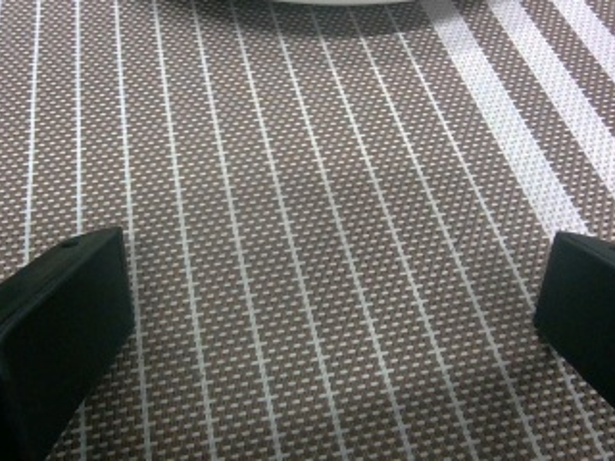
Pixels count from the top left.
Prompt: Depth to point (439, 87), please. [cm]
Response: Maybe 12.8cm.

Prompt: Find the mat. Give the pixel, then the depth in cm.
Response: (291, 193), 10.9cm

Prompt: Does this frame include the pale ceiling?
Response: No.

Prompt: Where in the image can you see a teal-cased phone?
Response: I can't answer that: there isn't a teal-cased phone in the photo.

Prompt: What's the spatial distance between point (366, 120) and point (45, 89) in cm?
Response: My estimate is 9.6cm.

